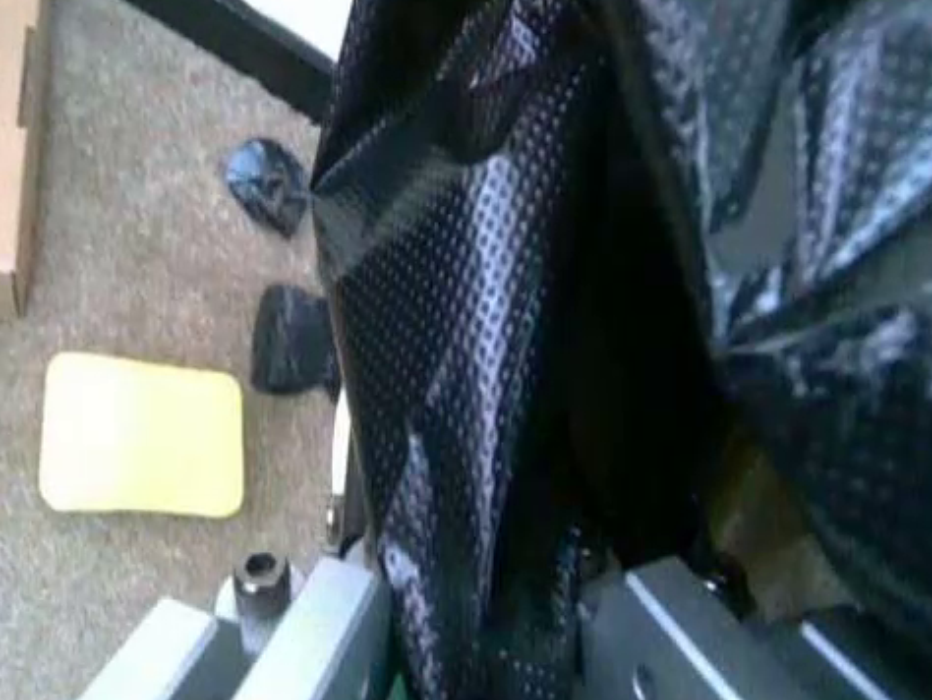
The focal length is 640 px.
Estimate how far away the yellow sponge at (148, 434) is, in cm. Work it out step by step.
Actual size: about 11.1 cm
Edges: (43, 430), (241, 438)
Apparent size = sqrt((241 - 43)^2 + (438 - 430)^2) = 198 px
Depth = focal length * actual size / apparent size = 640 * 11.1 / 198 = 35.9 cm
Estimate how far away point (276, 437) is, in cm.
43.9
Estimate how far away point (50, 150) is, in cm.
40.9
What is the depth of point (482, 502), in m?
0.08
